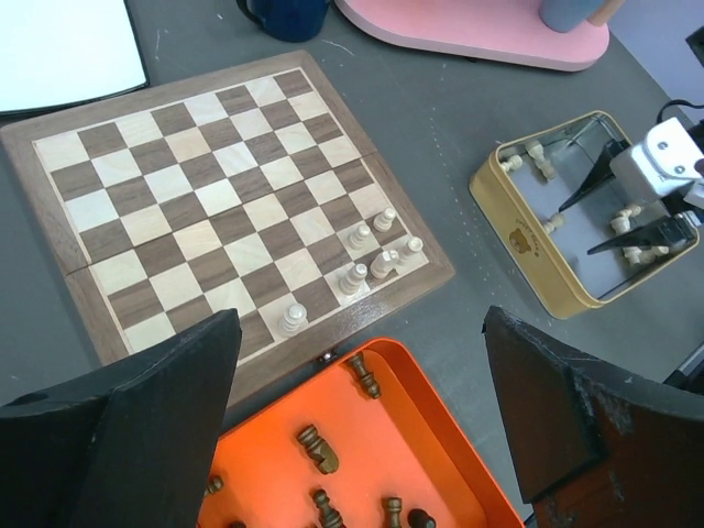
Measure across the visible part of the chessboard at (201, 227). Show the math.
True span ≈ 28.6 cm
Edge pixels: (69, 287), (375, 150)
Span in the image = √((375 − 69)² + (287 − 150)²) = 335 px
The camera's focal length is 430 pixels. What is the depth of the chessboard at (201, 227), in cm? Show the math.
Distance = focal length × true span / span in the image = 430 × 28.6 / 335 = 36.7 cm
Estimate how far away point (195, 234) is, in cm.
34.9
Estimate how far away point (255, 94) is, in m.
0.416
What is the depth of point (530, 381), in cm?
10.7
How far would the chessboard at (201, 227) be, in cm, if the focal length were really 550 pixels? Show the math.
Distance = focal length × true span / span in the image = 550 × 28.6 / 335 = 47.0 cm
